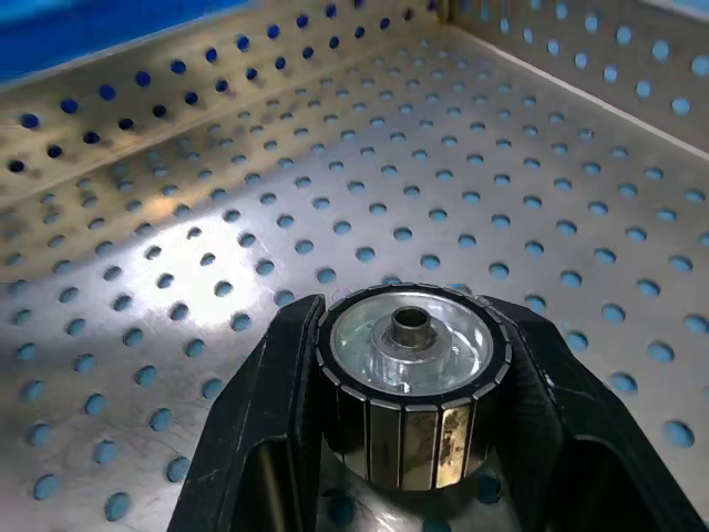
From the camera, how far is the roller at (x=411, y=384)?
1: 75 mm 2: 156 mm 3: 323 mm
1
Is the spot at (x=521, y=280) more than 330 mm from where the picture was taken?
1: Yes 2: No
2
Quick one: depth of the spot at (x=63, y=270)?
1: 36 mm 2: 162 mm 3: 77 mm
2
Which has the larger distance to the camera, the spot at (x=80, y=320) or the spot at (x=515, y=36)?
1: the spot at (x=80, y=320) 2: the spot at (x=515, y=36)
2
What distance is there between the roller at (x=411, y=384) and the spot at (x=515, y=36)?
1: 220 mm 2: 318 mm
1
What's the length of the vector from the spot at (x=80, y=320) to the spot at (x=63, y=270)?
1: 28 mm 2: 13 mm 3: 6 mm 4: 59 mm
1
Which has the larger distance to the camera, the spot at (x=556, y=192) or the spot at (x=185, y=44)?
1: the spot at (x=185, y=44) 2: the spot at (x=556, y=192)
1
